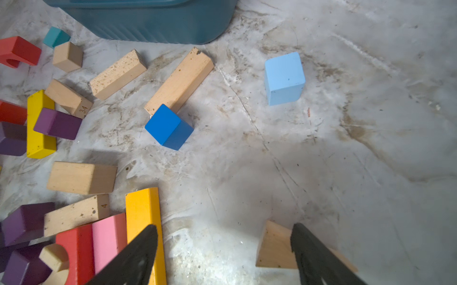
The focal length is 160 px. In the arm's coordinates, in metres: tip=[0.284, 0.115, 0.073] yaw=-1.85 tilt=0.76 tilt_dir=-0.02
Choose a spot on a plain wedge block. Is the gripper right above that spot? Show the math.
Plain wedge block: at (274, 246)
Spot straight below the gripper: (241, 217)
Gap right in the image: about 0.028 m
Gap up in the image: about -0.013 m
Image right, in the arm's axes = (cos(yaw), sin(yaw)) = (cos(-1.85), sin(-1.85)) = (-0.276, -0.961)
Image up, in the arm's axes = (-sin(yaw), cos(yaw)) = (0.961, -0.276)
Move = gap right * image right + gap up * image up = 0.028 * (-0.276, -0.961) + (-0.013) * (0.961, -0.276) = (-0.020, -0.023) m
Goal = tip + move = (0.284, 0.115) + (-0.020, -0.023) = (0.264, 0.092) m
Distance to move = sqrt((-0.020)^2 + (-0.023)^2) = 0.030 m
Lined up (within 0.02 m)? 0.030 >= 0.02, so no
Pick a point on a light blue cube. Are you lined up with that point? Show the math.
Light blue cube: at (284, 79)
Spot straight below the gripper: (241, 217)
Gap right in the image: about 0.044 m
Gap up in the image: about 0.108 m
Image right, in the arm's axes = (cos(yaw), sin(yaw)) = (cos(-1.85), sin(-1.85)) = (-0.276, -0.961)
Image up, in the arm's axes = (-sin(yaw), cos(yaw)) = (0.961, -0.276)
Move = gap right * image right + gap up * image up = 0.044 * (-0.276, -0.961) + 0.108 * (0.961, -0.276) = (0.092, -0.072) m
Goal = tip + move = (0.284, 0.115) + (0.092, -0.072) = (0.376, 0.043) m
Distance to move = sqrt(0.092^2 + (-0.072)^2) = 0.117 m
Lined up (within 0.02 m)? 0.117 >= 0.02, so no
